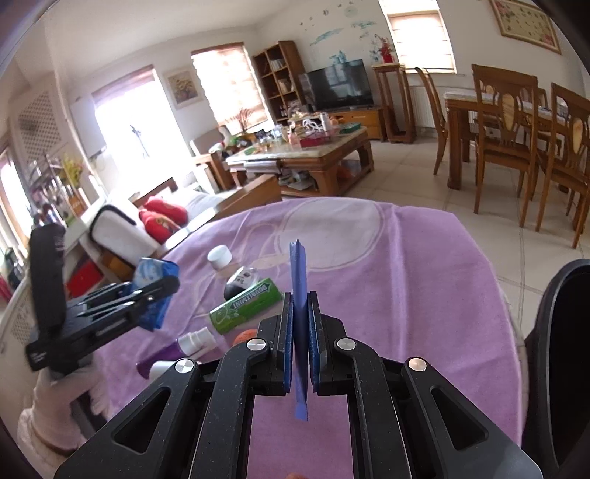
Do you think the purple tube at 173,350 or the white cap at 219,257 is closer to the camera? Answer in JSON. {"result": "purple tube"}
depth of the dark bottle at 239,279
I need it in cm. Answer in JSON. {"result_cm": 27.3}
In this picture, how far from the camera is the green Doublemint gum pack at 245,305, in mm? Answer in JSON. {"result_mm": 236}
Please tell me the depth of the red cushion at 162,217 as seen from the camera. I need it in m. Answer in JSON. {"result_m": 1.171}
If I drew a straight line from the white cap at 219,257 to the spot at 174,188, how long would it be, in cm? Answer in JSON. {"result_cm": 284.6}
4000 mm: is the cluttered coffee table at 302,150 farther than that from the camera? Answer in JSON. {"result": false}
